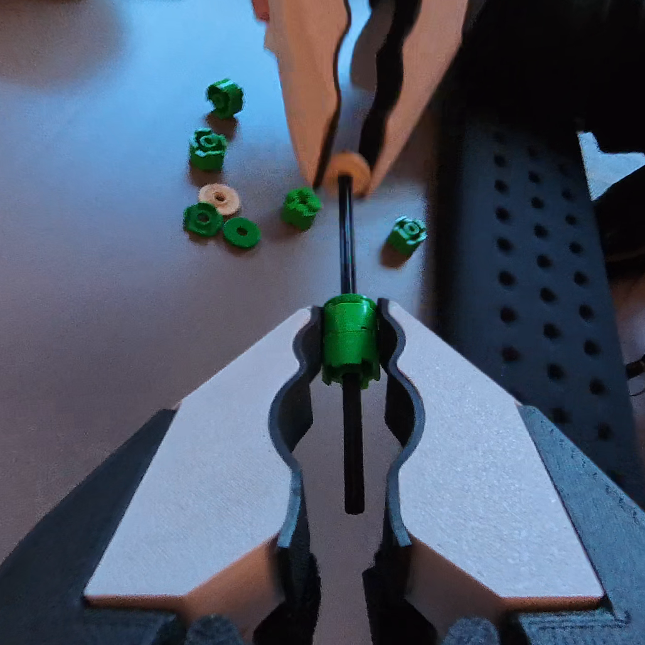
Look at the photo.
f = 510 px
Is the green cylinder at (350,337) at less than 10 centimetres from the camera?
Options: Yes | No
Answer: No
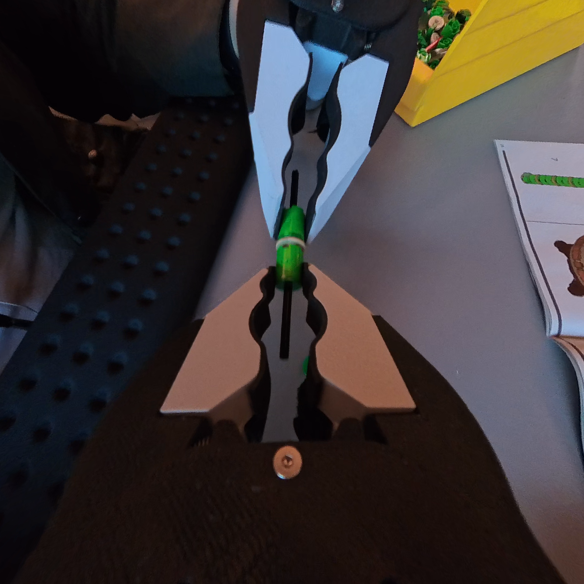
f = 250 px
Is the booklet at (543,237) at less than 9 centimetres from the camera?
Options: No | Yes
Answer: No
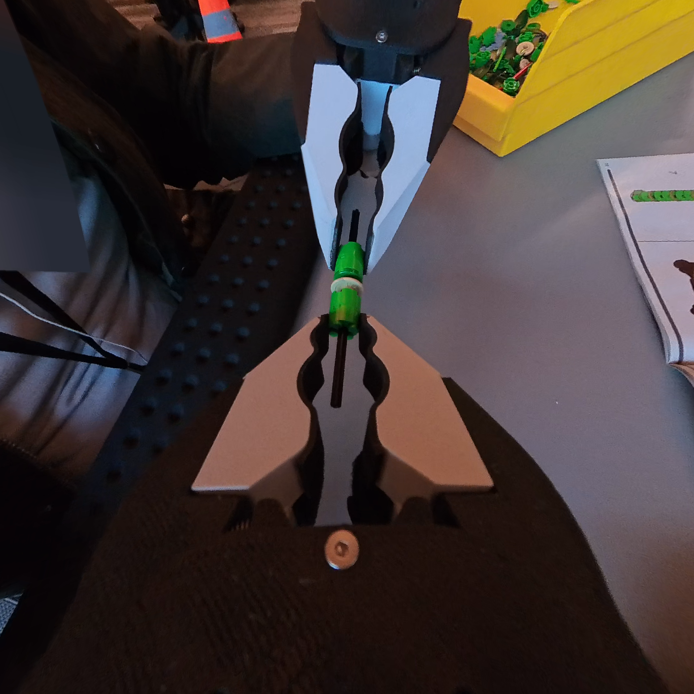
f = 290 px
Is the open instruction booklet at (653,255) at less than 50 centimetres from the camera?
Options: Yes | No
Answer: Yes
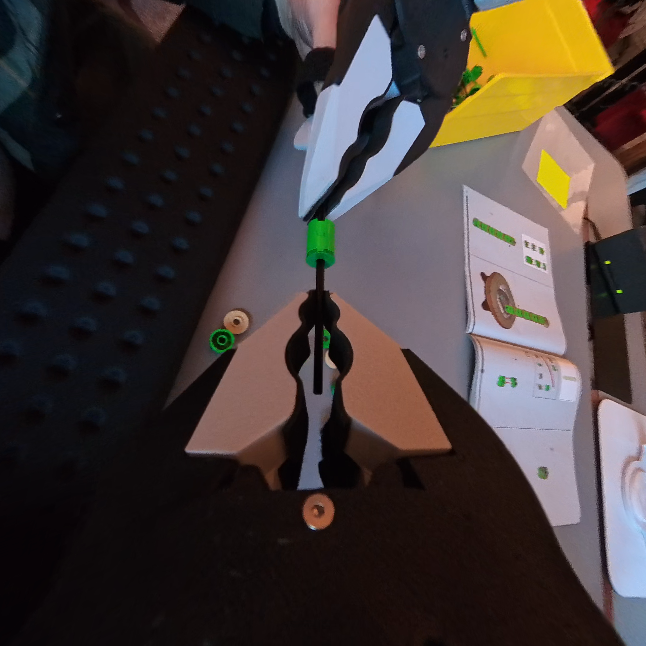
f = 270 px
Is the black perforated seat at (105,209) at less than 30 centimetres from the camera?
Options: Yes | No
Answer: Yes
